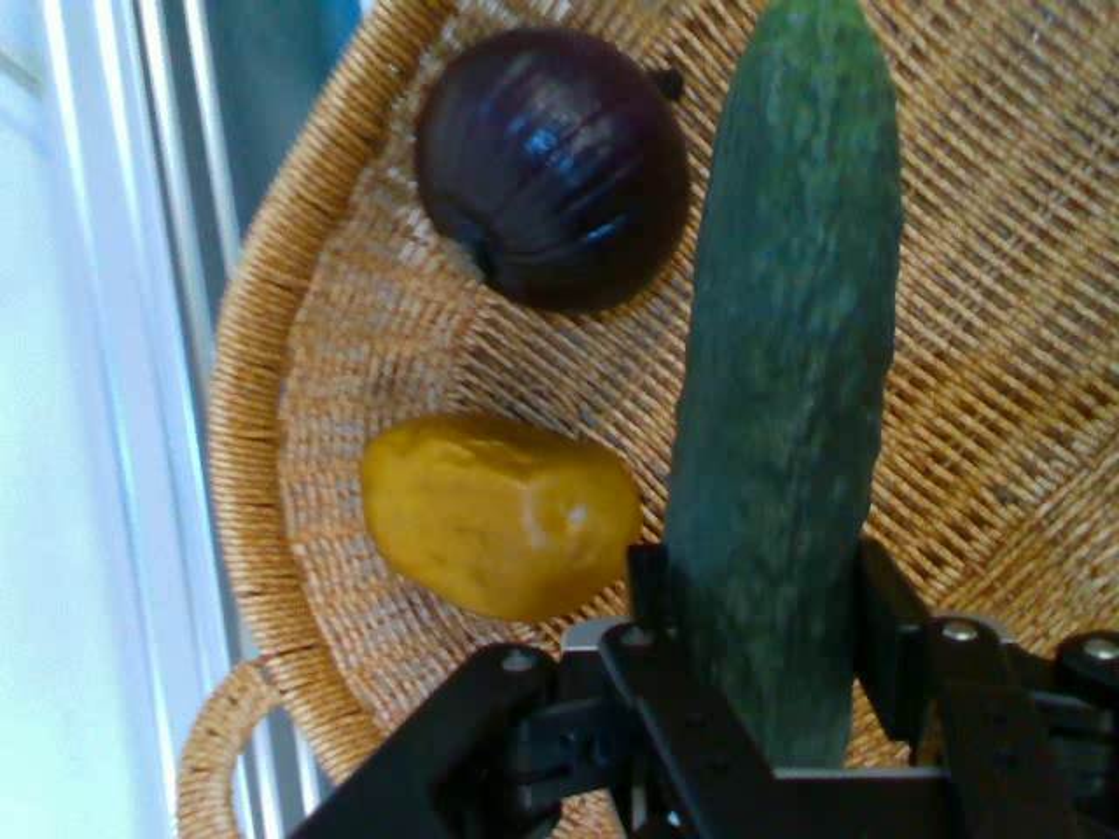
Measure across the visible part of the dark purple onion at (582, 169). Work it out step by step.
Real span ≈ 7.3 cm
Edge pixels: (417, 169), (686, 169)
Span in the image = 686 - 417 = 269 px
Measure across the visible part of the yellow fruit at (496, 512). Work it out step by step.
Real span ≈ 5.9 cm
Edge pixels: (469, 608), (521, 425)
Span in the image = √((521 - 469)² + (608 - 425)²) = 190 px
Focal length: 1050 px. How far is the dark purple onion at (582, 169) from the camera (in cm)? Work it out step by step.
Depth = focal length · real span / span in the image = 1050 · 7.3 / 269 = 28.5 cm
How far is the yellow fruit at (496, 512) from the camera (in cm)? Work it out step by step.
Depth = focal length · real span / span in the image = 1050 · 5.9 / 190 = 32.6 cm
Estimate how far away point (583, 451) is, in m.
0.326
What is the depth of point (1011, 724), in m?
0.110
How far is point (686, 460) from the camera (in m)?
0.170
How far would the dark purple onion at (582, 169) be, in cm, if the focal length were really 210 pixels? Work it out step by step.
Depth = focal length · real span / span in the image = 210 · 7.3 / 269 = 5.7 cm
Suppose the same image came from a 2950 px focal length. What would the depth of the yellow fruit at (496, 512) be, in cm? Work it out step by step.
Depth = focal length · real span / span in the image = 2950 · 5.9 / 190 = 91.6 cm
